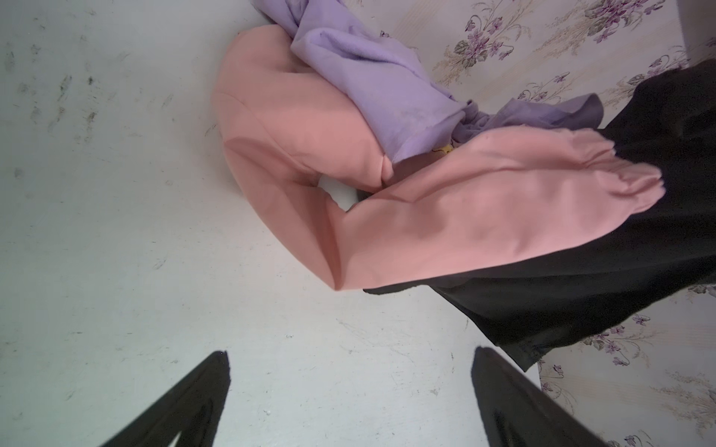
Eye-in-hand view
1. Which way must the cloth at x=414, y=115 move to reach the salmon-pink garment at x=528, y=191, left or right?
right
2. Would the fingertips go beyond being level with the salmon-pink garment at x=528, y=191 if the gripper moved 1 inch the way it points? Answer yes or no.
no
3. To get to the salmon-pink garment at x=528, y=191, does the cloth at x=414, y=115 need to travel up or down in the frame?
down
